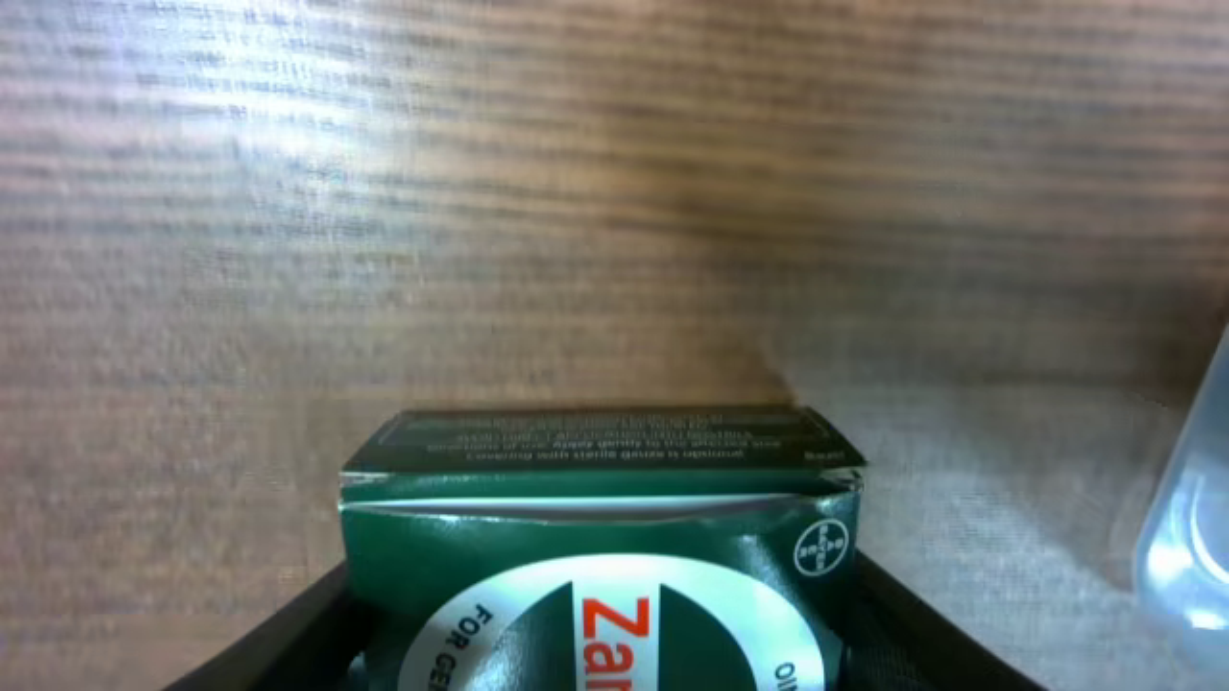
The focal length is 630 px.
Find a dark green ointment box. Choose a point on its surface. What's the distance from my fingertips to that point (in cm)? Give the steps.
Where the fingertips would meet: at (610, 567), depth ≈ 9.5 cm
Dark green ointment box: at (596, 549), depth ≈ 7.2 cm
Ahead = object depth − fingertip depth = 7.2 − 9.5 = -2.3 cm
Right of the fingertips ≈ -0.1 cm
Down from the fingertips ≈ -1.0 cm
Straight-line distance = √(ahead² + right² + down²) = √((-2.3)² + (-0.1)² + (-1.0)²) = 2.5 cm
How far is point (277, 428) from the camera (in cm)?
9.4
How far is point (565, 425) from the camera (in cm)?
8.9
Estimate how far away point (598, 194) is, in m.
0.09
